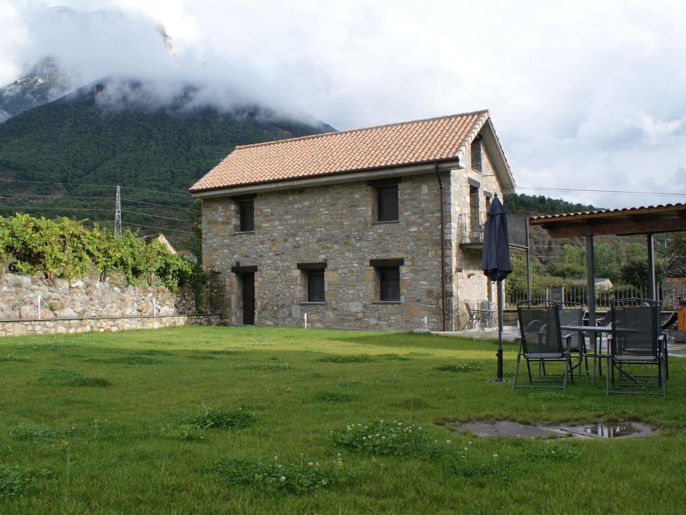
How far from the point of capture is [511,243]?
2109cm

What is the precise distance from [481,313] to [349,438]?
17.0 metres

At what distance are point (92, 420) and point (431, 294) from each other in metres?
15.6

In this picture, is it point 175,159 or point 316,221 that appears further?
point 175,159

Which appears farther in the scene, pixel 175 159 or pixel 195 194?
pixel 175 159

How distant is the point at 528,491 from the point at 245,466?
158cm

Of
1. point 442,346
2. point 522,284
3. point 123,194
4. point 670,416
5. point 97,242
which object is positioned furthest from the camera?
point 123,194

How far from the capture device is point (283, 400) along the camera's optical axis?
6291mm

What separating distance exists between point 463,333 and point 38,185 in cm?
4205

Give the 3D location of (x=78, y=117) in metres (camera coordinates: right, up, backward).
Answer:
(-25.07, 13.21, -61.11)

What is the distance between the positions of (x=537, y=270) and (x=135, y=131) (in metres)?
37.3

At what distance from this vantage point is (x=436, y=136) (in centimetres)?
2164

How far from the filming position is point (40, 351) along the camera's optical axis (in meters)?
11.2

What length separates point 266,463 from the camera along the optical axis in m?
3.88

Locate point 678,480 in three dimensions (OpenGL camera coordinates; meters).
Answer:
(1.82, -1.21, -3.68)

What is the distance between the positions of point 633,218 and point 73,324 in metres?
13.2

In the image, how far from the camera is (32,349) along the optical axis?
37.5ft

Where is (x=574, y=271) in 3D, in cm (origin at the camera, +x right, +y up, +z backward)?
(1740, -104, -5041)

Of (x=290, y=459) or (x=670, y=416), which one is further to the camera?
(x=670, y=416)

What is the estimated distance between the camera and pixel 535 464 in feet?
13.2

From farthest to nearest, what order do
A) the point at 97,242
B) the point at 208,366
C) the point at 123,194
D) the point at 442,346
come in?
the point at 123,194 → the point at 97,242 → the point at 442,346 → the point at 208,366

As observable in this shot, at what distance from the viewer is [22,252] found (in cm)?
1627

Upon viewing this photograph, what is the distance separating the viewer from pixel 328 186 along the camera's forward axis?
71.5ft
